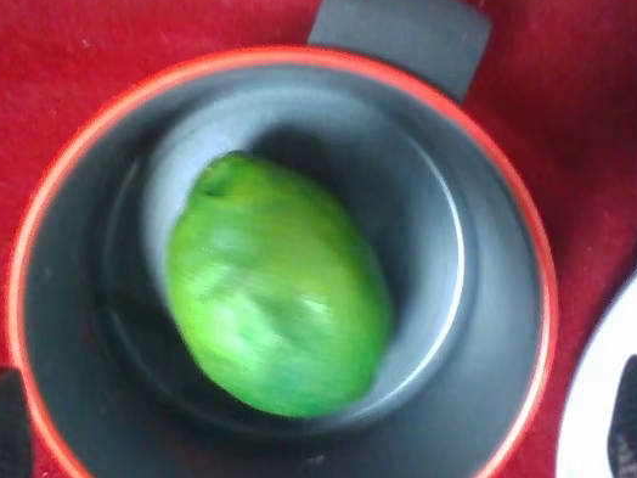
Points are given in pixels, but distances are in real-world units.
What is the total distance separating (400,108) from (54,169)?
10.5 centimetres

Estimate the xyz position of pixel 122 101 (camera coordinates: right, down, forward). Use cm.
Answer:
(-5.0, -3.5, 18.7)

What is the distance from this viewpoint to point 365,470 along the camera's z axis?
24.8cm

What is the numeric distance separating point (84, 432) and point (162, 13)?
0.133m

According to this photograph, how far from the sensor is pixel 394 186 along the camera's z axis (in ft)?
0.838

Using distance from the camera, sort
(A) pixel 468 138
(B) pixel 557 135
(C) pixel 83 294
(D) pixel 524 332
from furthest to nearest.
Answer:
(B) pixel 557 135 > (C) pixel 83 294 > (D) pixel 524 332 > (A) pixel 468 138

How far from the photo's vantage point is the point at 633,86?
0.838 feet

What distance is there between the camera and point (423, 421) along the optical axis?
25.3 cm

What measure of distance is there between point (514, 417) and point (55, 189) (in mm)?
139

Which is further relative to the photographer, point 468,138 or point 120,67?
point 120,67

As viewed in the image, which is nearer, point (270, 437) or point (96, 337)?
point (96, 337)

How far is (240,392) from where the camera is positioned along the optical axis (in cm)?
21.3

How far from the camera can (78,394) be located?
0.218m

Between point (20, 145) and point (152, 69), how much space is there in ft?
0.170

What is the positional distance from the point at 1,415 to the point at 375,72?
0.392 feet

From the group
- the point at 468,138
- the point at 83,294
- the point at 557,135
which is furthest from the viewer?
the point at 557,135

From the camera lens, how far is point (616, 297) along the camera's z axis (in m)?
0.273

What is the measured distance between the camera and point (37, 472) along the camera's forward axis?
27.7cm

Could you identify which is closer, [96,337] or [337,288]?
[337,288]

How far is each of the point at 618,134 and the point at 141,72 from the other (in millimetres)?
164

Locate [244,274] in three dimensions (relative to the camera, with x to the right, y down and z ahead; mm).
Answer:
(-20, 10, 199)

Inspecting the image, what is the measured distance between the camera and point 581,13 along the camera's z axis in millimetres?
248

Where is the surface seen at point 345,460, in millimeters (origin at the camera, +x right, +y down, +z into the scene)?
(9, 76, 257)
